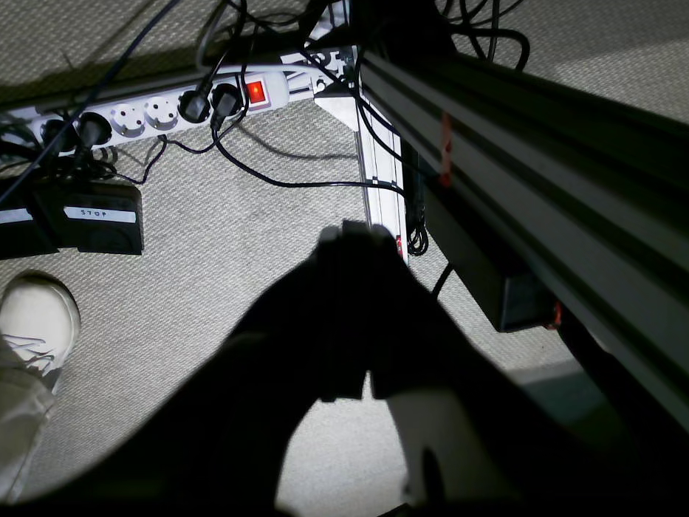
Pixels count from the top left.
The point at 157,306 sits 744 millimetres from the camera.
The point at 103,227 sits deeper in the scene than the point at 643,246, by 461 millimetres.
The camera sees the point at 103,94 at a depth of 514 millimetres.
